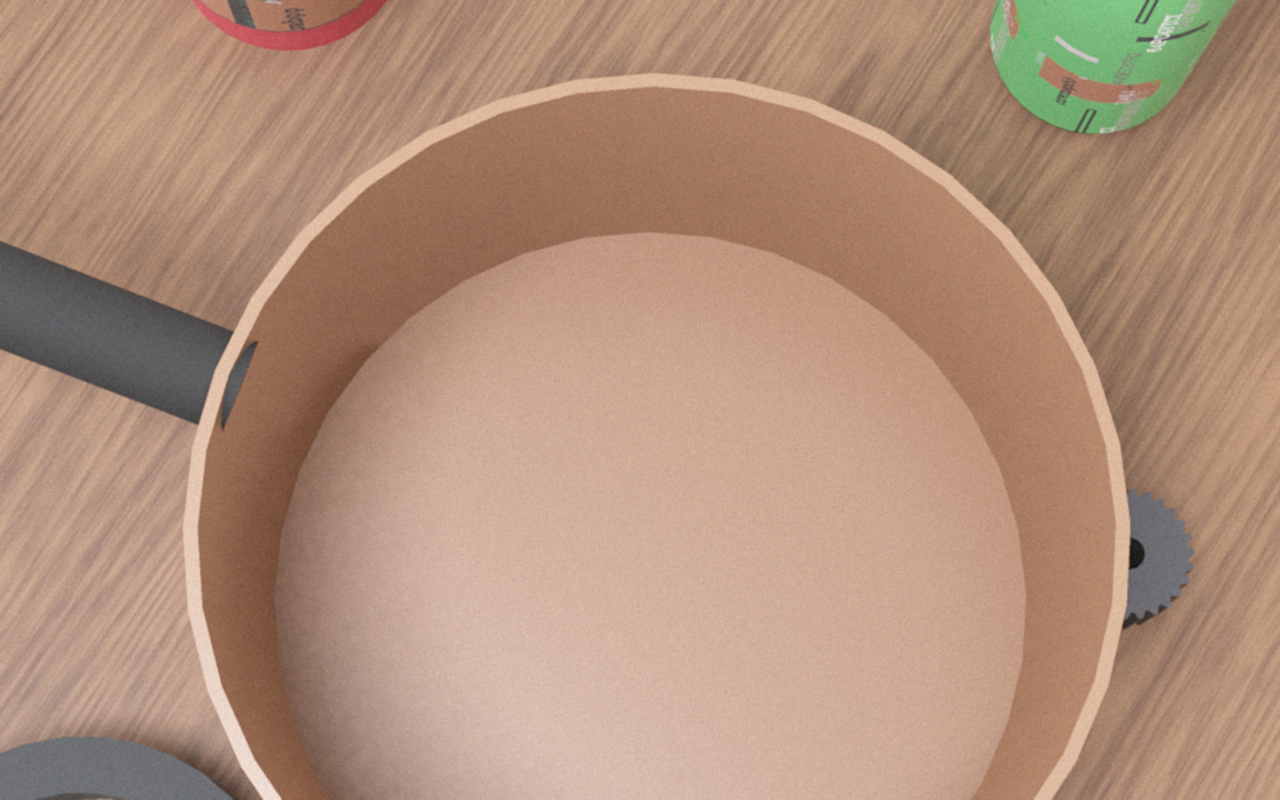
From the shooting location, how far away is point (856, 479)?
2.309 ft

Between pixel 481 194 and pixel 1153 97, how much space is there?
0.174 m

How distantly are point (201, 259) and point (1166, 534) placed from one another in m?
0.254

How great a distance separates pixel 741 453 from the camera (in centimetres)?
70.5

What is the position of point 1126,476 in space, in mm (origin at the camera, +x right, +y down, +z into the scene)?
(124, 19, 709)

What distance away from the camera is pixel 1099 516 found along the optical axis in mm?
605

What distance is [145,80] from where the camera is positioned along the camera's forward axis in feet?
2.386

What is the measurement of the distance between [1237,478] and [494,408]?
190 mm

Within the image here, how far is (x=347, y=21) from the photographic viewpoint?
721 mm

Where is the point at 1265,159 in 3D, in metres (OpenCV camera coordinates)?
(0.163, -0.063, 0.726)

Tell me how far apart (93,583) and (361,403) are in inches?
3.18

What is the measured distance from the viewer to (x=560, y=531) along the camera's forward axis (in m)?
0.700

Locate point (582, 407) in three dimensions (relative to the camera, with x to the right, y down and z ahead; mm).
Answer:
(-15, 2, 707)

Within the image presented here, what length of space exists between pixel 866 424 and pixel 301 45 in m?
0.177

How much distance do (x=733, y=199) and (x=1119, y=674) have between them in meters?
0.154

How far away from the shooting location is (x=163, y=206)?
0.721m

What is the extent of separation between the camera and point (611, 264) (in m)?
0.714

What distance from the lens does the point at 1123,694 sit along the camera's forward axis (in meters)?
0.697
